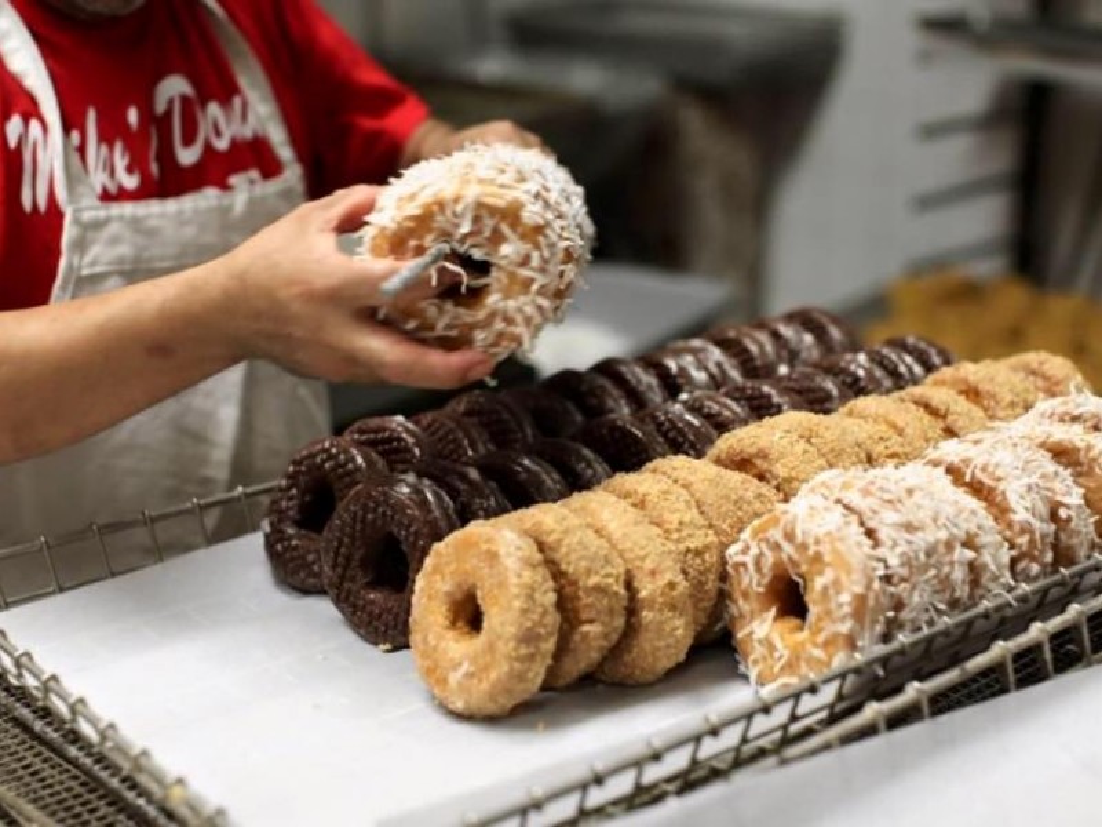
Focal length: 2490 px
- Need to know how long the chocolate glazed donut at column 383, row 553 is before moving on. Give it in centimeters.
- 7.5 cm
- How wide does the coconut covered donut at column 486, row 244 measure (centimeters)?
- 9.1 cm
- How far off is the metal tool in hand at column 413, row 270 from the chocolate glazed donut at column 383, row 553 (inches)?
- 6.4 in
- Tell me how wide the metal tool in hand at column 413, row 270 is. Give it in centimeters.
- 0.8 cm
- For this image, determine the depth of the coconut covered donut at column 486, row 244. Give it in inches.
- 42.4 in
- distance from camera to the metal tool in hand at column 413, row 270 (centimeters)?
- 104.4 cm
